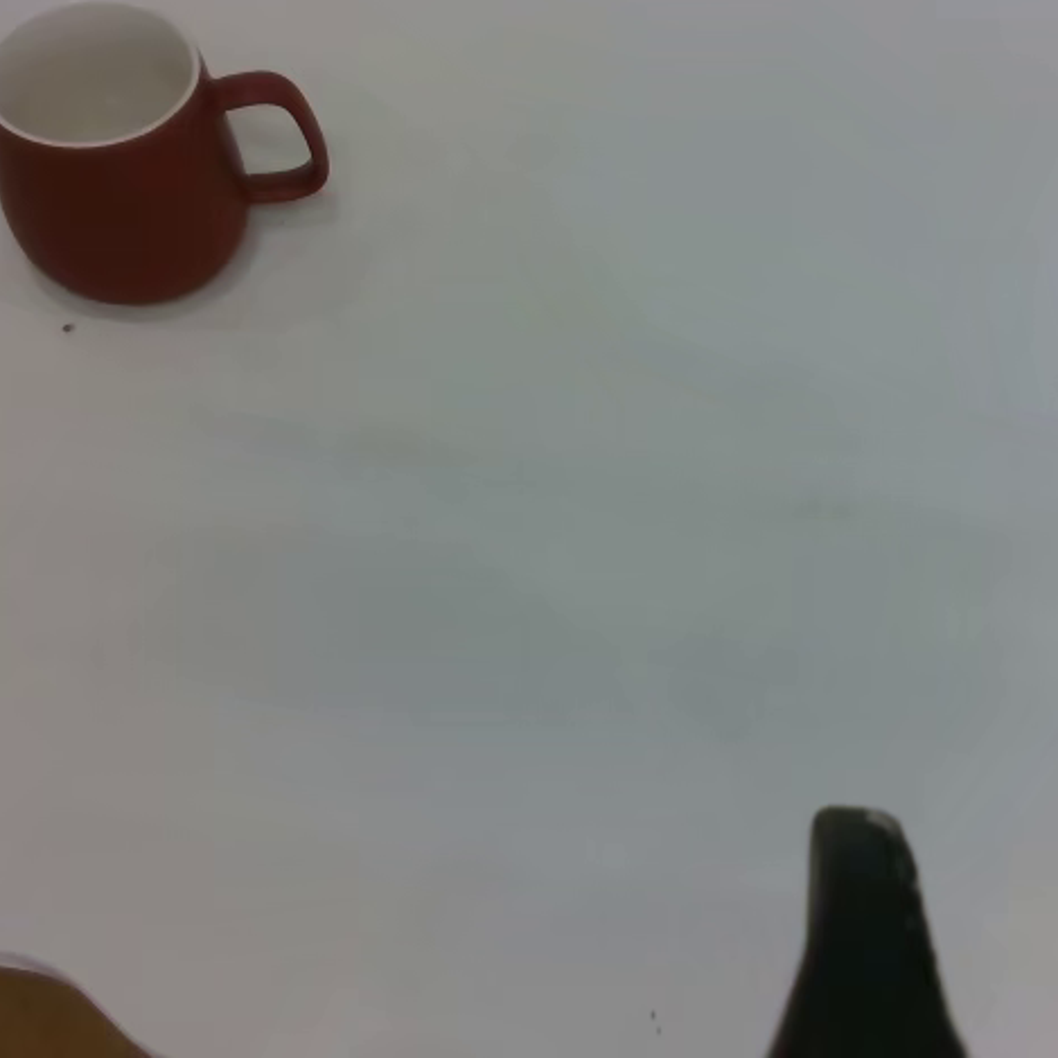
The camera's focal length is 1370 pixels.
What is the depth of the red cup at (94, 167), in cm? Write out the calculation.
True span ≈ 9.9 cm
Endpoints: (15, 233), (208, 74)
Span in pixels = √((208 - 15)² + (233 - 74)²) = 250 px
Depth = focal length · true span / span in pixels = 1370 · 9.9 / 250 = 54.3 cm
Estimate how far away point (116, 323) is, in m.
0.56
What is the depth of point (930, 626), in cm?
52.1
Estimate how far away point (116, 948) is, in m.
0.44
